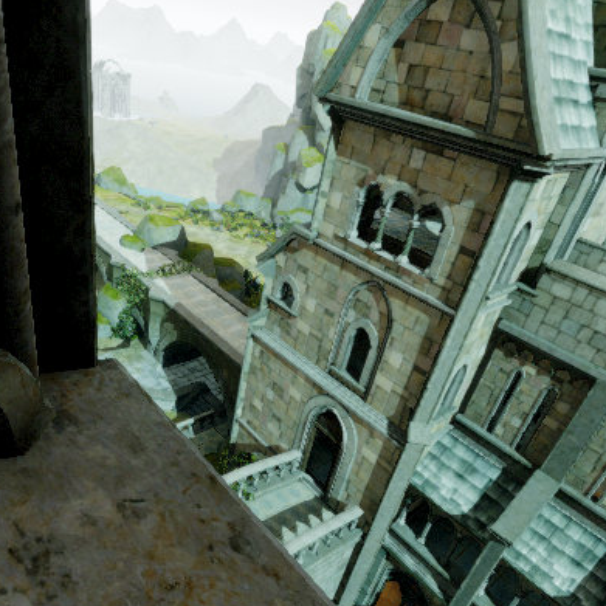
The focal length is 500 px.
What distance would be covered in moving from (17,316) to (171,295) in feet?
96.7

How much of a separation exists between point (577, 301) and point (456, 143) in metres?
5.21

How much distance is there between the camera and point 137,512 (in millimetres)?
961

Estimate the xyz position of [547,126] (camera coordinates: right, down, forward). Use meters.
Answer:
(4.82, -3.48, 10.79)

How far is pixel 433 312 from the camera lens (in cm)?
1397

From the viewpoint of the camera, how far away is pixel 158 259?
112ft

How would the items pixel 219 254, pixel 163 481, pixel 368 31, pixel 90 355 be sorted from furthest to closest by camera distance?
1. pixel 219 254
2. pixel 368 31
3. pixel 90 355
4. pixel 163 481

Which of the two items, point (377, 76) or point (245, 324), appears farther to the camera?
point (245, 324)

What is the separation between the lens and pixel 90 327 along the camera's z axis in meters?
1.32

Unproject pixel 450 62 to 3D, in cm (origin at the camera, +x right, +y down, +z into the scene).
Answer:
(334, -553, 1244)

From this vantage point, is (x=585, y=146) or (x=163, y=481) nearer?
(x=163, y=481)

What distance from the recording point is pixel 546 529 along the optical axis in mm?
14793

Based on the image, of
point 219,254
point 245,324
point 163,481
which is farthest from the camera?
point 219,254

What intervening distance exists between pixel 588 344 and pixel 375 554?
974 cm

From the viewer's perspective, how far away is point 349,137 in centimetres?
1486

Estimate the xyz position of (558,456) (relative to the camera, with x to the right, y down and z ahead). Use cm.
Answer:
(717, 440, 1458)

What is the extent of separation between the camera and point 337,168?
50.4 ft

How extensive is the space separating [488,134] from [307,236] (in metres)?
6.24

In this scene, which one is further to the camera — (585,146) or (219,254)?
(219,254)

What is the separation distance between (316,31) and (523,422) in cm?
6090

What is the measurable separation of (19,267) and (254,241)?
175 feet

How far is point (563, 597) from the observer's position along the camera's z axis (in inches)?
549

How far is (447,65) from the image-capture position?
12.5 meters
